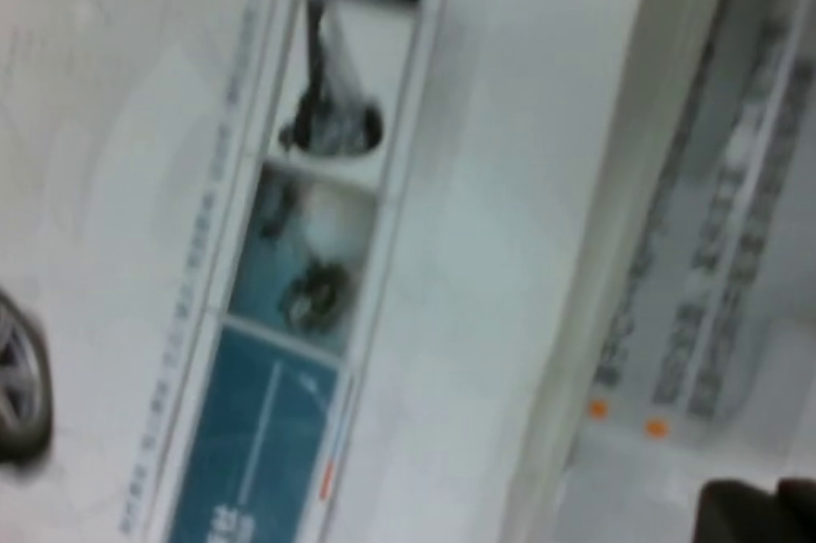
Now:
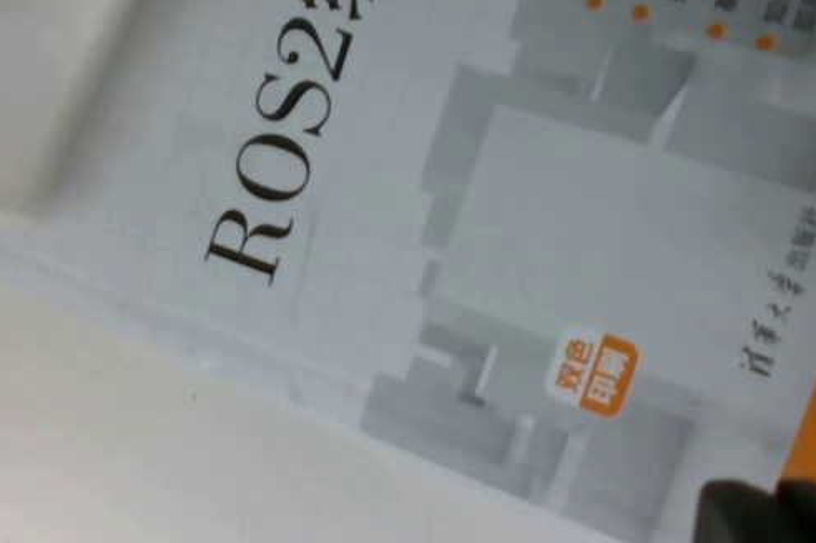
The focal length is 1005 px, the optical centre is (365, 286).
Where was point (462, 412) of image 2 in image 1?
out of view
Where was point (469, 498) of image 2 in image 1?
out of view
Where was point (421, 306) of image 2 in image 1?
out of view
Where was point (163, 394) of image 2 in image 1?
out of view
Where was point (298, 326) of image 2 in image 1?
out of view
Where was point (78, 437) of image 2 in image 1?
out of view
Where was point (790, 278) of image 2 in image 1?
out of view
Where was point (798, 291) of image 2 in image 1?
out of view
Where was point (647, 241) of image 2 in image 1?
out of view
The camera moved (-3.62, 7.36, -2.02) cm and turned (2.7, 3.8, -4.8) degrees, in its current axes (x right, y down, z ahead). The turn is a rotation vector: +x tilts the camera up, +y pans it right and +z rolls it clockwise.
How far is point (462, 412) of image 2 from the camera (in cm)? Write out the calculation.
In image 1: out of view, so can't triangulate
Depth: about 19.1 cm
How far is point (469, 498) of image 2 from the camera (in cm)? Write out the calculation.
In image 1: out of view, so can't triangulate
Depth: about 21.4 cm
